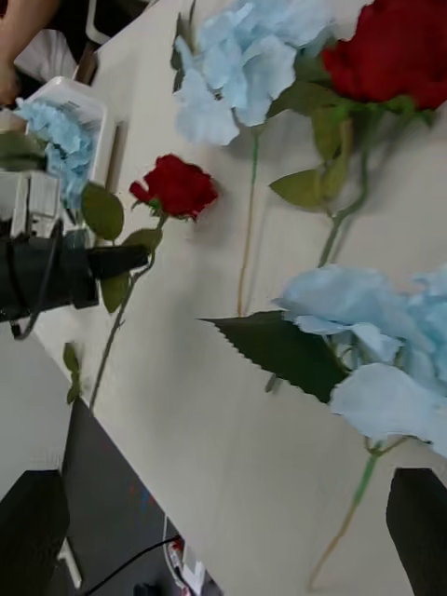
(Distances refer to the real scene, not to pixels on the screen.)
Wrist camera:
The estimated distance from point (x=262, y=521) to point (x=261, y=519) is 0.2 cm.
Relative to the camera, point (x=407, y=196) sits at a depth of 26.3 cm.
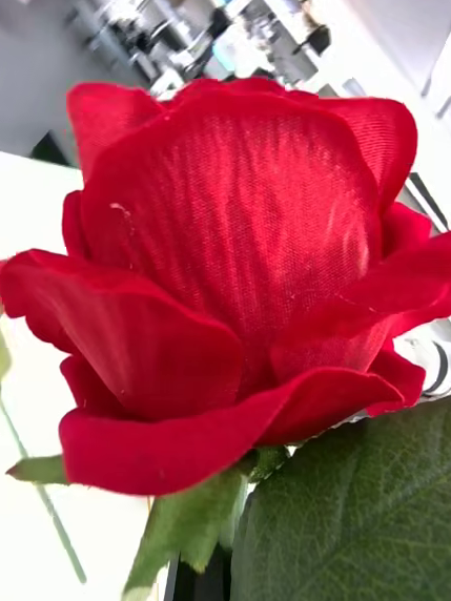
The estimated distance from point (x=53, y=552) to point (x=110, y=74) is 516.0 cm.
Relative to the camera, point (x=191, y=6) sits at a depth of 542.7 cm.
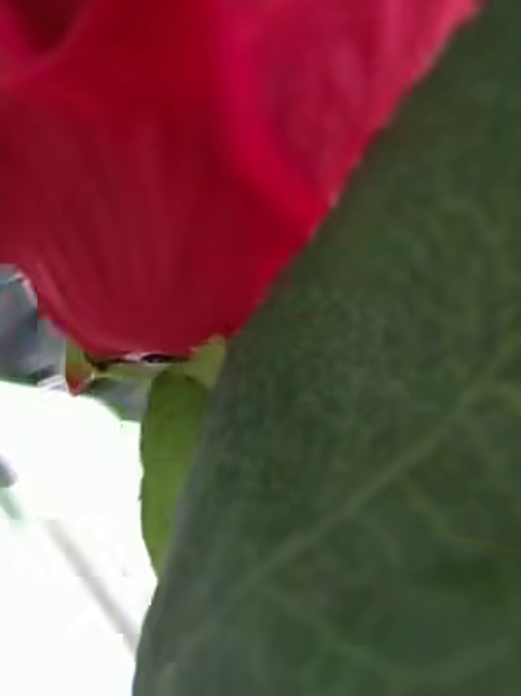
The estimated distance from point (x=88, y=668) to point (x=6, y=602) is 9.5 cm.
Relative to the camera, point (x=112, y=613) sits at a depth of 69.4 cm.
